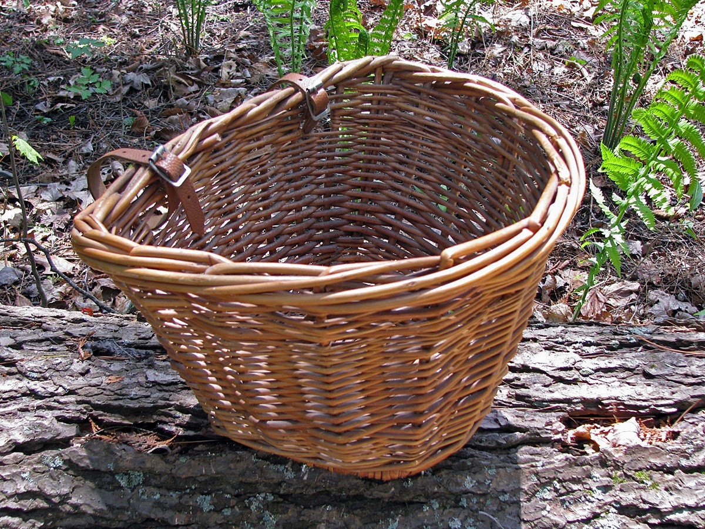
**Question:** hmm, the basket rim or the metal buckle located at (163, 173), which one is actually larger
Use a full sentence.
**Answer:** Physically, out of the metal buckle located at (163, 173) and the basket rim, the larger is the basket rim.

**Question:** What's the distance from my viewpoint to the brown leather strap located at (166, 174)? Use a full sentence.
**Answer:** The camera is separated from the brown leather strap located at (166, 174) by 60.4 cm.

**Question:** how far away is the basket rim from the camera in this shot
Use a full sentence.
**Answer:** Seen from the camera, the basket rim lies at a depth of 46.7 cm.

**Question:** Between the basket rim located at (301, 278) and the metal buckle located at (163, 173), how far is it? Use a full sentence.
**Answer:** Between the metal buckle located at (163, 173) and the basket rim located at (301, 278), the distance is 18.9 cm.

